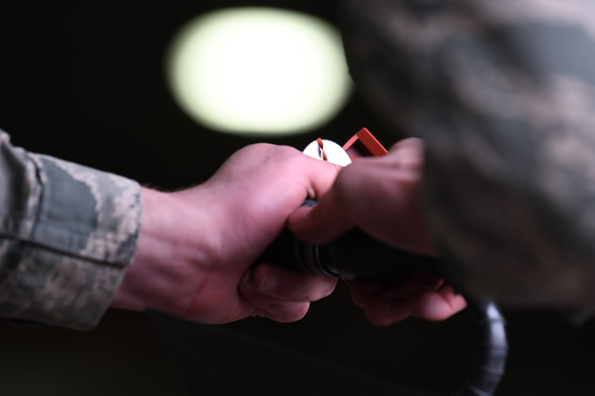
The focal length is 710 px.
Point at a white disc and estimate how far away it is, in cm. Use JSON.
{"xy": [329, 151], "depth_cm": 40.4}
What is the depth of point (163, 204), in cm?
36.1
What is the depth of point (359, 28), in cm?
23.1
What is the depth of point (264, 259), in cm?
36.5
